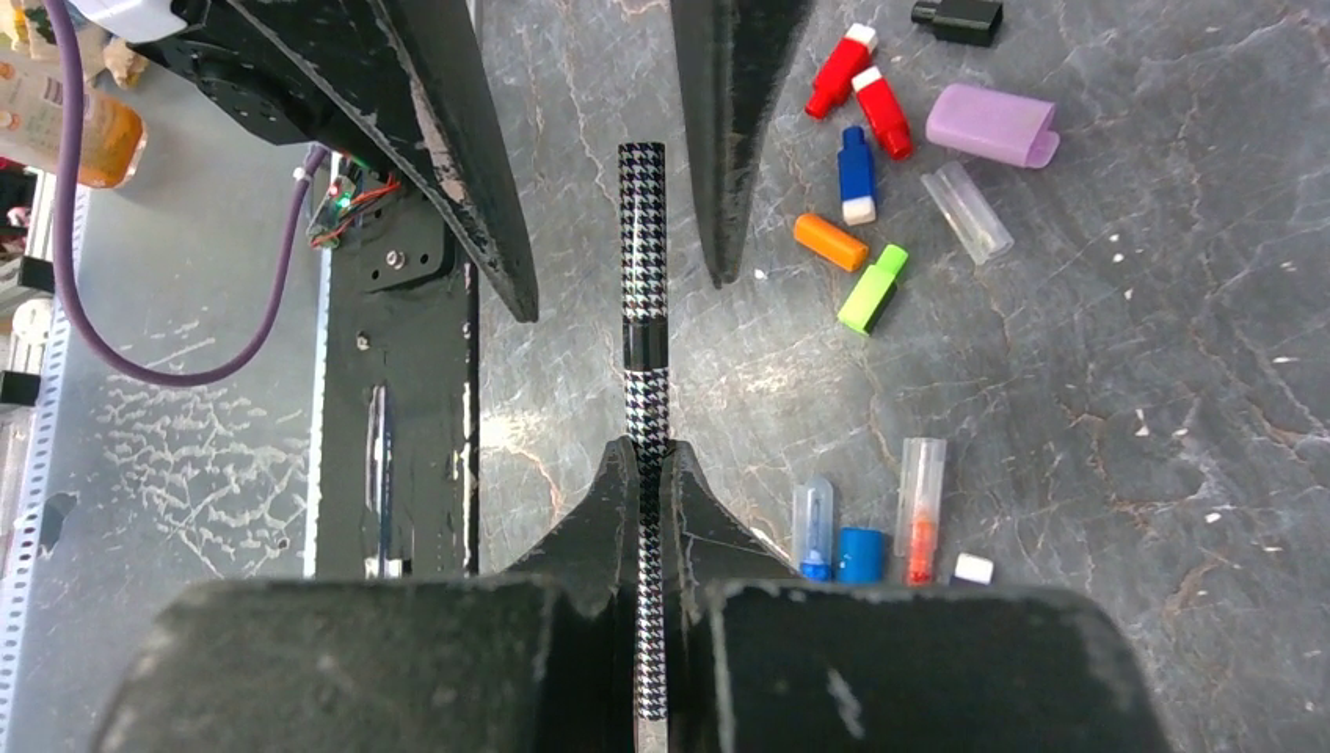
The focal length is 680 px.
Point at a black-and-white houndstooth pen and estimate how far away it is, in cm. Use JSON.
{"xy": [639, 156], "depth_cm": 13.7}
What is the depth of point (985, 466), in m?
0.242
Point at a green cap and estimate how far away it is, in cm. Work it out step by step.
Pixel: (861, 309)
Edge pixels: (851, 326), (897, 246)
Size in pixels = sqrt((897 - 851)**2 + (326 - 246)**2) = 92 px
Real size ~ 3.6 cm
Distance from the camera = focal length * real size / size in pixels = 680 * 3.6 / 92 = 26.6 cm
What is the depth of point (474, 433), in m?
0.357
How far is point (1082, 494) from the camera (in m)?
0.226
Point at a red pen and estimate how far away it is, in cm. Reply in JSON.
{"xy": [883, 113], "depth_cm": 27.0}
